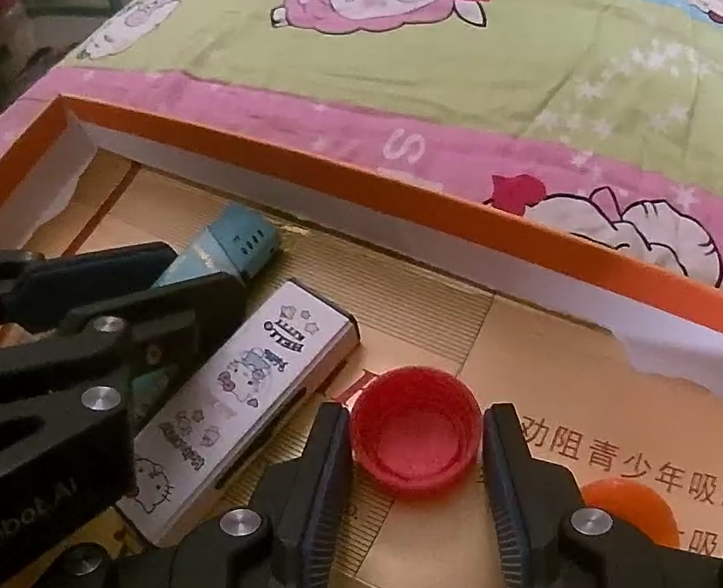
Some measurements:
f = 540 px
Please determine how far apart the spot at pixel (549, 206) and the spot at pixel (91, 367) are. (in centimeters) roughly 13.8 cm
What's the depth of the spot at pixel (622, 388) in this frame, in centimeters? roughly 12.6 cm
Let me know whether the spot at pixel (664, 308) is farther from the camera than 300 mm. no
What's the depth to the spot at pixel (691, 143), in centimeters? roughly 17.0 cm
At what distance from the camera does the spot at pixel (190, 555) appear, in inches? roughly 2.7 in
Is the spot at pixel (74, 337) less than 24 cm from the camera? yes
